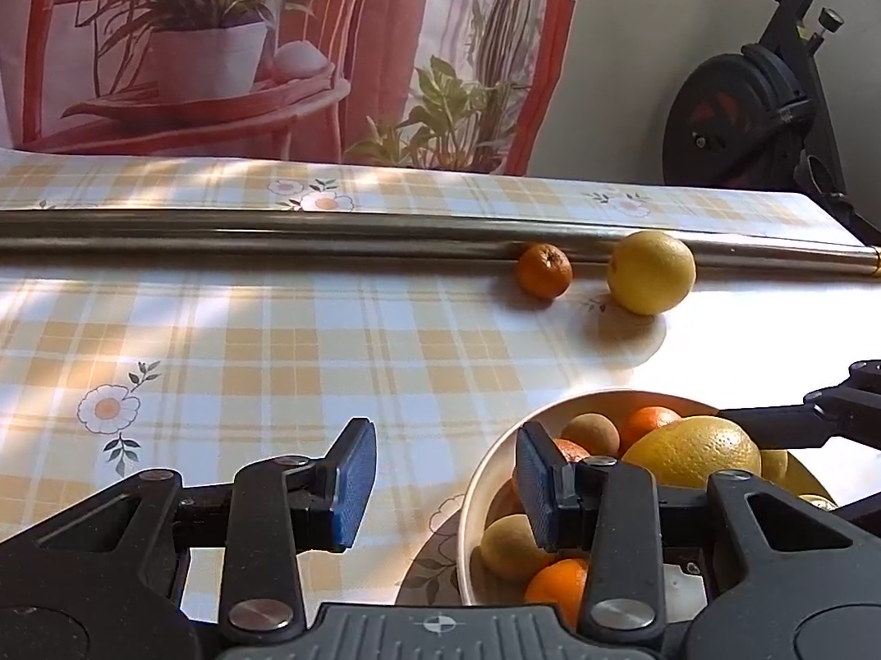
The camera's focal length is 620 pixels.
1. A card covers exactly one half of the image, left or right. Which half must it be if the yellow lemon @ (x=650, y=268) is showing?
left
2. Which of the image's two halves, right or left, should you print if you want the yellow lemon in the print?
right
